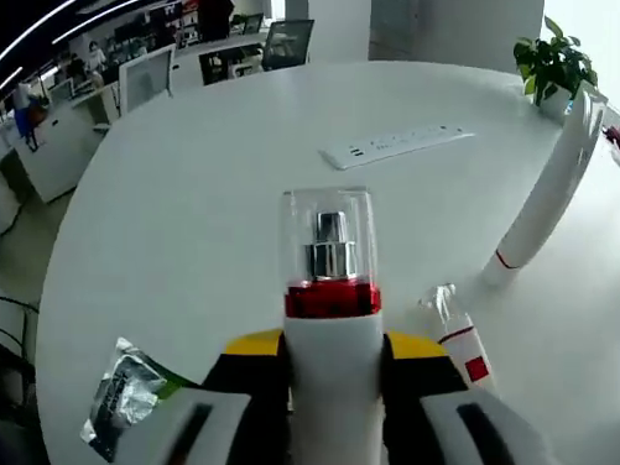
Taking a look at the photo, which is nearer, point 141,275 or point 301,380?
point 301,380

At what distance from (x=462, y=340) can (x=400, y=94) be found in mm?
564

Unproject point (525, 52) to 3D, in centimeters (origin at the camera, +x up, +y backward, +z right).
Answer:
(58.9, -47.6, 70.4)

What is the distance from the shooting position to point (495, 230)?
238mm

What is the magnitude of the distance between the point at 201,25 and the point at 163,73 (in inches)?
108.56

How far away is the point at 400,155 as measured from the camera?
341mm

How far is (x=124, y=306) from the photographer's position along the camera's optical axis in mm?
203

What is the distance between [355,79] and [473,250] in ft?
1.92

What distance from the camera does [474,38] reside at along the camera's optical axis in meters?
1.62

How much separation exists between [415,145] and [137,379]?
447 millimetres

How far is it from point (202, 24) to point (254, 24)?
0.96 meters

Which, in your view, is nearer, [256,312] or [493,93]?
[256,312]

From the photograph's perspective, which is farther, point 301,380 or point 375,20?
point 375,20

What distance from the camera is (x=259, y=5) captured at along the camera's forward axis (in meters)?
4.11

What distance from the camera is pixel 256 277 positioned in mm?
223

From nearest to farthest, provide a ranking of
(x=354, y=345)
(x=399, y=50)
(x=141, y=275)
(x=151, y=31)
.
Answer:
(x=354, y=345) < (x=141, y=275) < (x=399, y=50) < (x=151, y=31)

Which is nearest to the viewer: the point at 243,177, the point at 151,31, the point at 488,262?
the point at 488,262

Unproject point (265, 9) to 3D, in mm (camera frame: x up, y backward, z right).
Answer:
(5001, -4245, -1145)

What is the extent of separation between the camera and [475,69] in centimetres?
91.0

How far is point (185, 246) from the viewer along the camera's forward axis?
251 mm

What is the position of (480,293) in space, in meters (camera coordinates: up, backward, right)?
(-0.058, -0.192, 0.150)

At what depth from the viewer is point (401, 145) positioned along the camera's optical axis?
1.182 feet

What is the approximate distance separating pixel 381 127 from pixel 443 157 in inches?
4.70
